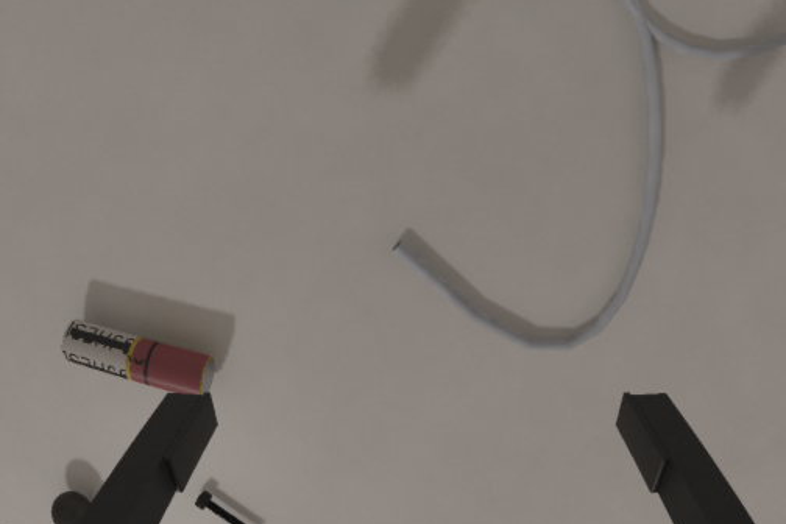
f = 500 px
remaining stroke from fingertips to the spot at pixel (545, 382): 7.0 cm
the ball at (69, 510) alignment move from the tool axis: left by 18.7 cm / down by 11.4 cm
the bolt offset from the gripper tips along pointing direction: 6.1 cm
